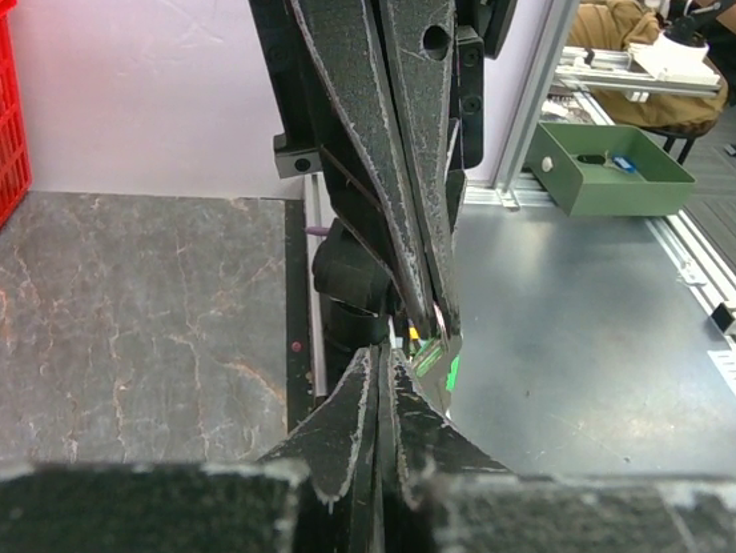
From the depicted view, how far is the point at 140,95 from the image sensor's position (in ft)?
2.354

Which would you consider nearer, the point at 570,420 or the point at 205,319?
the point at 570,420

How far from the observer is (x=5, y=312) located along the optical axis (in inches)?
23.11

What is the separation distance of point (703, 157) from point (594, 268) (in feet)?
8.345

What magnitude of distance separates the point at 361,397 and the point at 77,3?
0.703m

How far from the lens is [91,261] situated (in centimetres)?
65.5

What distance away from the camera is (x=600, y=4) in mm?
1499

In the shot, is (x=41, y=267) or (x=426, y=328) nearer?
(x=426, y=328)

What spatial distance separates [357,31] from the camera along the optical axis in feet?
0.518

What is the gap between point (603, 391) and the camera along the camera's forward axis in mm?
603

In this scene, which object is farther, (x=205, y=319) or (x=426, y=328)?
(x=205, y=319)

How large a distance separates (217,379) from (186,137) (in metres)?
0.357

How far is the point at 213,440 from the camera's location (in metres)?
0.511

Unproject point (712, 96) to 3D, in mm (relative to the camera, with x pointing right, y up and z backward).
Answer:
(788, 411, -1288)

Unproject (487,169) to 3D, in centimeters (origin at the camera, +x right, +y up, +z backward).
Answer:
(17.8, 15.8, -85.4)

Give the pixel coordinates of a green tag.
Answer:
(437, 365)

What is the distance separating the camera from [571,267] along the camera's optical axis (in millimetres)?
752

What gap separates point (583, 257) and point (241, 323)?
461 millimetres
